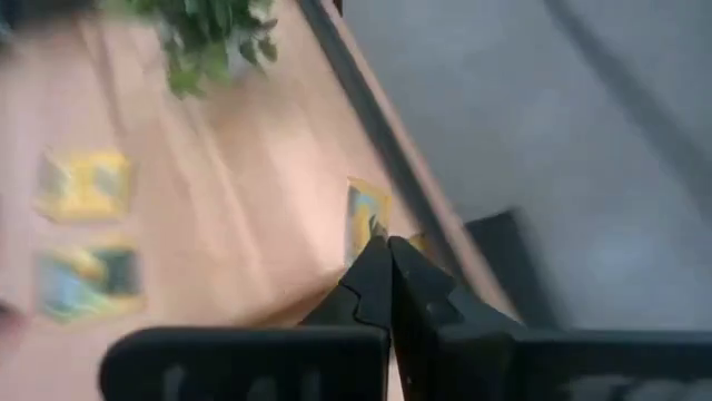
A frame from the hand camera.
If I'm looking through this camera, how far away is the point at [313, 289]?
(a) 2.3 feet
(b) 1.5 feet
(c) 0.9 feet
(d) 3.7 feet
(c)
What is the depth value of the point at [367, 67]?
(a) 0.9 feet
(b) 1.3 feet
(b)
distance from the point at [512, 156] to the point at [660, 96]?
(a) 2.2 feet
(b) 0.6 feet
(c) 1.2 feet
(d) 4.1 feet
(a)
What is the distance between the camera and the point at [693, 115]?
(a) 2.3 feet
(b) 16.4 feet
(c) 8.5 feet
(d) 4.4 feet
(d)
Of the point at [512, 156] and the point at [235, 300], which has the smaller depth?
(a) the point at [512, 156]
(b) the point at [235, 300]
(b)
